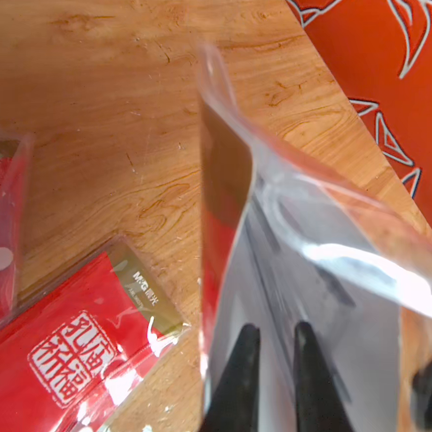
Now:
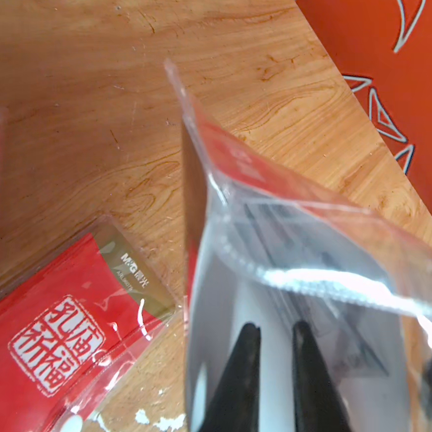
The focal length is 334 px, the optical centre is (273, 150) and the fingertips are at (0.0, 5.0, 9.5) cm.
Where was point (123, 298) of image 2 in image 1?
[134, 315]
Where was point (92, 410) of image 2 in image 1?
[102, 424]
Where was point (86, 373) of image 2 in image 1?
[97, 387]
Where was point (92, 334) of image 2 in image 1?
[104, 349]
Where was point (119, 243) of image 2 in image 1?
[131, 262]
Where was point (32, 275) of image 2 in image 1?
[51, 291]
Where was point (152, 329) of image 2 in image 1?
[160, 346]
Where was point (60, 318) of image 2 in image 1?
[75, 333]
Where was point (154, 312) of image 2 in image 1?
[162, 329]
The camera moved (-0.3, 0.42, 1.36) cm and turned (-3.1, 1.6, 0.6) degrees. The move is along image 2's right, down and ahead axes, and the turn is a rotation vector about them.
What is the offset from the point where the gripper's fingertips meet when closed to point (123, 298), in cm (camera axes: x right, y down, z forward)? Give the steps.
In image 1: (134, 315)
Lens distortion: small
With the camera's turn undone = (134, 315) rotated by (3.1, -1.6, -0.6) degrees = (128, 296)
Parallax in x = 128 - 123 = 5 px, too small to triangulate
Depth ≈ 21.6 cm
Right of the camera ≈ -9.7 cm
Down from the camera ≈ 9.0 cm
Offset = (right, down, depth) - fingertips = (-9.7, 9.0, 21.6) - (0.0, 5.0, 9.5) = (-9.7, 4.0, 12.1) cm
Is that point where the fingertips would close? no
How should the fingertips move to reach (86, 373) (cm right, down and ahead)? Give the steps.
In image 1: (97, 387)
Lens distortion: small
With the camera's turn undone = (97, 387) rotated by (3.1, -1.6, -0.6) degrees = (94, 366)
Parallax in x = 94 - 86 = 8 px, too small to triangulate
Depth ≈ 18.8 cm
Right of the camera ≈ -10.6 cm
Down from the camera ≈ 11.8 cm
Offset = (right, down, depth) - fingertips = (-10.6, 11.8, 18.8) - (0.0, 5.0, 9.5) = (-10.6, 6.8, 9.3) cm
Is that point where the fingertips would close? no
